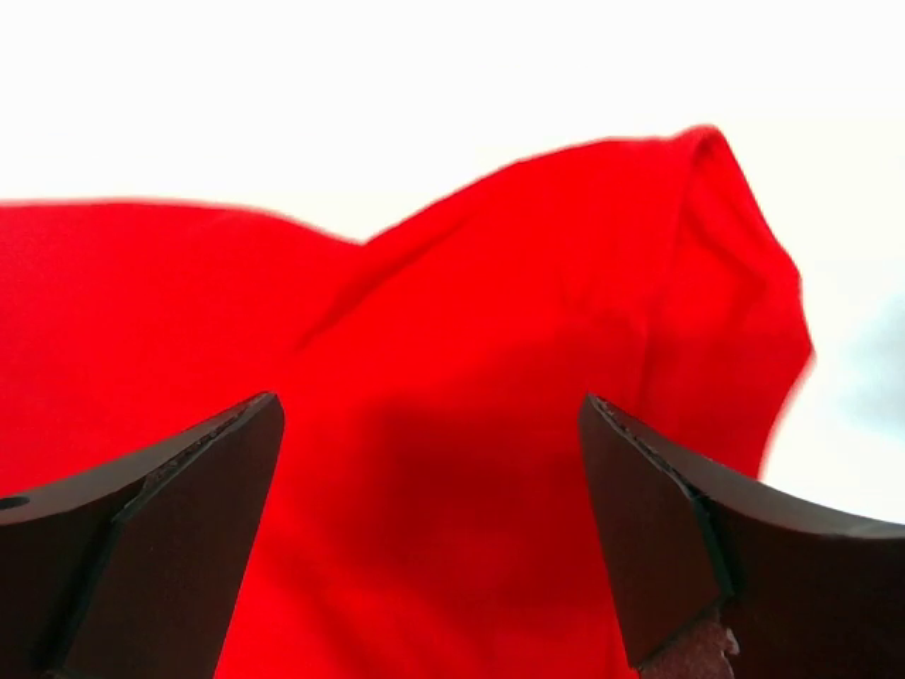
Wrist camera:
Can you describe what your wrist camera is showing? My two dark gripper fingers are in front of a rumpled red cloth lying on a white surface.
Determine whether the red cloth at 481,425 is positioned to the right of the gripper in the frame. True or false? true
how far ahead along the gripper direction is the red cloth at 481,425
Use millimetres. 26
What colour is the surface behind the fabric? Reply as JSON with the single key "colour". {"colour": "white"}
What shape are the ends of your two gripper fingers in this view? They are wedge-like, narrowing towards their tips.
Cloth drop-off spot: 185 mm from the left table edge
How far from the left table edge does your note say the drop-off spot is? 185 mm
